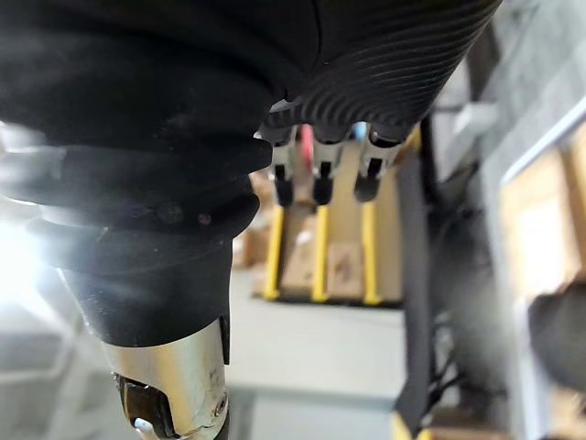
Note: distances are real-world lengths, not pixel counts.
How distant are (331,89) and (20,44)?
2.51 inches

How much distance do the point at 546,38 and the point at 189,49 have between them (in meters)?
1.536

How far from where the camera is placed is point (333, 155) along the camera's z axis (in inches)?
5.68

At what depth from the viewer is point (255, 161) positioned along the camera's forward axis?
0.068 metres

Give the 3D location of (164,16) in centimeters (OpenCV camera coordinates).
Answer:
(-1.7, -3.1, 3.9)

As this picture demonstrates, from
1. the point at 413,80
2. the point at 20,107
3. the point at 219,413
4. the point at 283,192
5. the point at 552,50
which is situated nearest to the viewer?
the point at 20,107

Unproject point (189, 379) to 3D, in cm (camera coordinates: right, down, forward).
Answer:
(-3.2, 4.9, 9.2)

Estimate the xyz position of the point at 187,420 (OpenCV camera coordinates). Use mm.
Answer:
(-35, 66, 97)

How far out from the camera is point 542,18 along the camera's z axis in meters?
1.016

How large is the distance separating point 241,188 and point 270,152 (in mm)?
13

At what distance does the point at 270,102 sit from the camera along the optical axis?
0.064 metres

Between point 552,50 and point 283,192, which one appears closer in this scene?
point 283,192

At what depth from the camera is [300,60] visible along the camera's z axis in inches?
2.35

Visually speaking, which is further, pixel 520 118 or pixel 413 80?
pixel 520 118

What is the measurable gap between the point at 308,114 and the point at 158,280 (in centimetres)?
6.7

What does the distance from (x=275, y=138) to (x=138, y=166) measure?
0.077 metres

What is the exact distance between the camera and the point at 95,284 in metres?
0.069

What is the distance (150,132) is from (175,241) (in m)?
0.024

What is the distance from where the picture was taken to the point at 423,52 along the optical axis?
65 mm

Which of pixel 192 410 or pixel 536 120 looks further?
pixel 536 120

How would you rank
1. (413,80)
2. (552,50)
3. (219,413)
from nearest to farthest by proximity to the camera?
(413,80), (219,413), (552,50)

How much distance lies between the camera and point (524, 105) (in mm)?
1148

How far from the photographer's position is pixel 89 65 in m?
0.041
